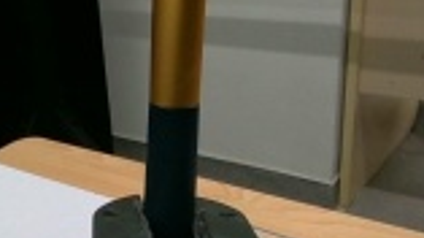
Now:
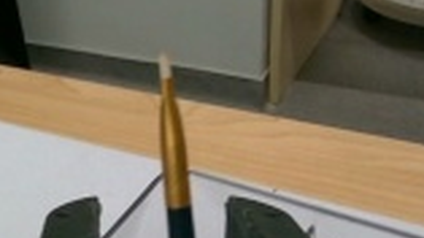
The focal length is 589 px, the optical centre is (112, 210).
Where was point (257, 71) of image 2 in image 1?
[329, 176]
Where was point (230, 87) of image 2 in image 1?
[302, 189]
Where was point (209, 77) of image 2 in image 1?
[281, 178]
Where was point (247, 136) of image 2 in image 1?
[300, 222]
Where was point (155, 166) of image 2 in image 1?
hidden
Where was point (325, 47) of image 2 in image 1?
[398, 158]
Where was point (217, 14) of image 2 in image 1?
[292, 122]
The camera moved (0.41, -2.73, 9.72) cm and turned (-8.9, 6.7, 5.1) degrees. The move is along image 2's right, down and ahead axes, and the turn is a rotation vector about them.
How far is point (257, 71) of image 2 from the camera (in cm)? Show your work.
In image 1: (329, 176)
Lens distortion: small
With the camera's turn undone = (329, 176) rotated by (8.9, -6.7, -5.1) degrees = (250, 69)
Disparity in x = 250 - 257 = -7 px, too small to triangulate
Depth by eye ~ 143.1 cm
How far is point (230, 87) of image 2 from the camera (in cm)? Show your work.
In image 1: (302, 189)
Lens distortion: small
With the camera's turn undone = (302, 189) rotated by (8.9, -6.7, -5.1) degrees = (225, 84)
Disparity in x = 225 - 230 = -5 px, too small to triangulate
Depth by eye ~ 149.0 cm
